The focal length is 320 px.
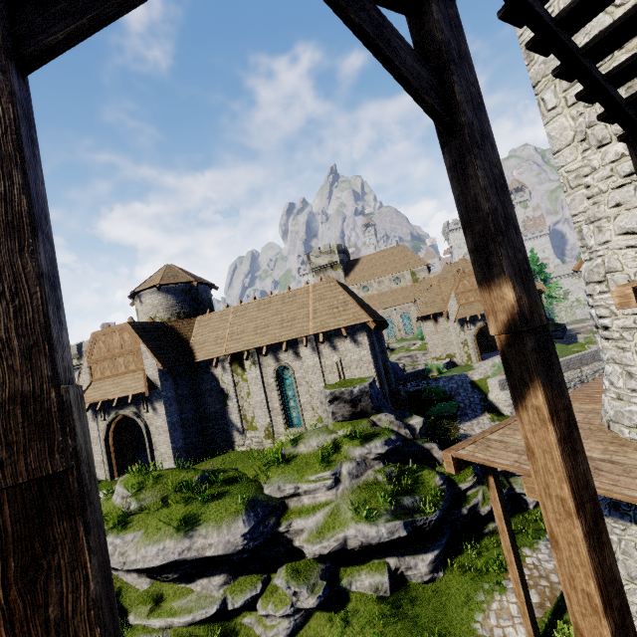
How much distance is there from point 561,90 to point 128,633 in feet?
67.2

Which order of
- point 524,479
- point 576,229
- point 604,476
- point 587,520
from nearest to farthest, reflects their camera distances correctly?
point 587,520
point 604,476
point 524,479
point 576,229

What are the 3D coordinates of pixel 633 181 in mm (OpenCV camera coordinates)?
(6614, -2874, 6688)

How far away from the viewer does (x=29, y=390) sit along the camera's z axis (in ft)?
3.48

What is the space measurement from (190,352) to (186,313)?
136 inches

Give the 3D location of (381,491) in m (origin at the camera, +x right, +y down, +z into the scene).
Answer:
(2.40, 6.54, 12.07)

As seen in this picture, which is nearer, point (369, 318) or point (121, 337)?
point (369, 318)

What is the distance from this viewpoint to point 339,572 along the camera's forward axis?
11.3m

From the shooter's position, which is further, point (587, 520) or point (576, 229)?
point (576, 229)

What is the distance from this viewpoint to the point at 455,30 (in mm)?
2572

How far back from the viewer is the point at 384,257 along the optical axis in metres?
60.9

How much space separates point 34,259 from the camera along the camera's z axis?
113 cm

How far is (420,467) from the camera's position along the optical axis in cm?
1345

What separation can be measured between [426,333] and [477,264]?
1418 inches

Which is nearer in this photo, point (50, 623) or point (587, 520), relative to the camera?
point (50, 623)

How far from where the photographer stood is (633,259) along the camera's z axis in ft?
21.9

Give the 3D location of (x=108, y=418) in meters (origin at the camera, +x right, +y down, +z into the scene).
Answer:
(-12.70, 6.07, 19.31)

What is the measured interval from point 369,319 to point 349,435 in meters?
6.14

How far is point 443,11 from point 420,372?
31.5m

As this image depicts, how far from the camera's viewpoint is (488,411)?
74.0 ft

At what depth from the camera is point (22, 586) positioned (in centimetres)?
98

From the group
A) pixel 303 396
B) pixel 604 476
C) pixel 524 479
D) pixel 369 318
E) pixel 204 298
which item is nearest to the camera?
pixel 604 476

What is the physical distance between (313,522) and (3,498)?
40.0 ft
